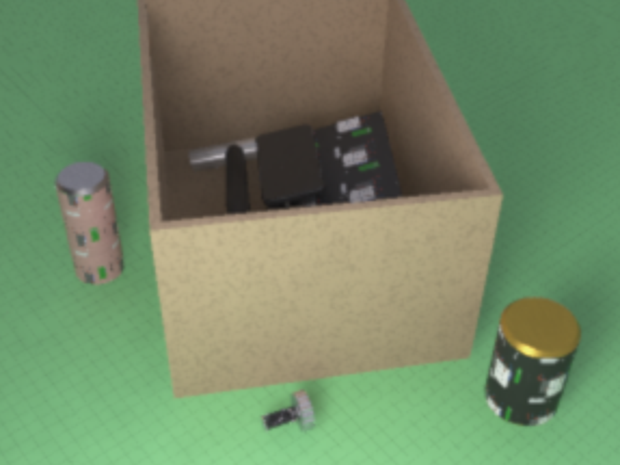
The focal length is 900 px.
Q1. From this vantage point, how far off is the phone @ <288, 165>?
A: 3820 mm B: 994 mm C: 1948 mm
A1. B

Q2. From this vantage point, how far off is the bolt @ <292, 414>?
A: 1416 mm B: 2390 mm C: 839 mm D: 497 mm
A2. C

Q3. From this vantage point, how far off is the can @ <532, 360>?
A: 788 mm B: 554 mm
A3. A

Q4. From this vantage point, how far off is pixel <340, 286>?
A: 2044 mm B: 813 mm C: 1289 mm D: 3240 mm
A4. B

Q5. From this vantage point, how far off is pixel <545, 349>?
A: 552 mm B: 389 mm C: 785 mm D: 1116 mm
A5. C

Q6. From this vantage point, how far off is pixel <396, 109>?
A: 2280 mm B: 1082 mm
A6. B

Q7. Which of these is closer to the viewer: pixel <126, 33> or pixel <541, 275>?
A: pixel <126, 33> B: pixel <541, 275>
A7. B

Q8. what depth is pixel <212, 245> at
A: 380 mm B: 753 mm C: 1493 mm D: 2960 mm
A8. B

